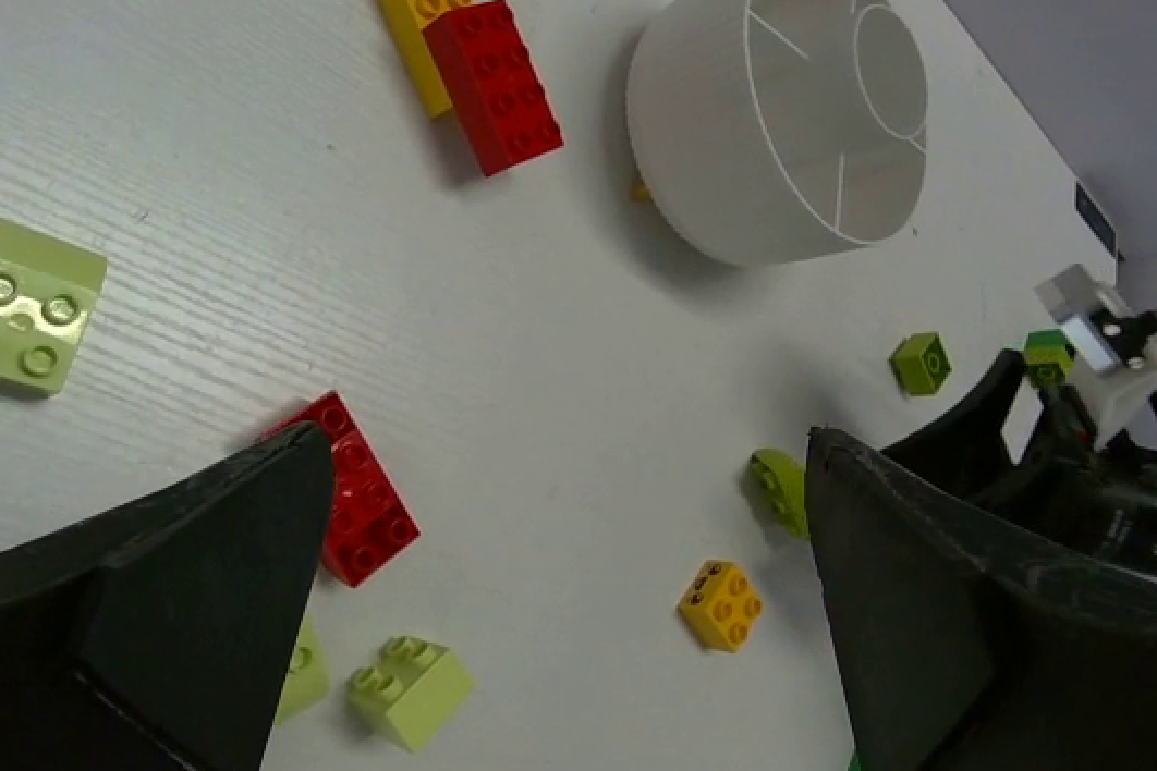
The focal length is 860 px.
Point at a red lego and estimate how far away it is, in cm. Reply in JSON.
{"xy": [478, 49], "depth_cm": 33.3}
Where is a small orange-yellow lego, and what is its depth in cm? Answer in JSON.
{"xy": [722, 604], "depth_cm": 41.6}
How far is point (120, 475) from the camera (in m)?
0.270
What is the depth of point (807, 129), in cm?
39.6
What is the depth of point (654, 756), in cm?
40.3
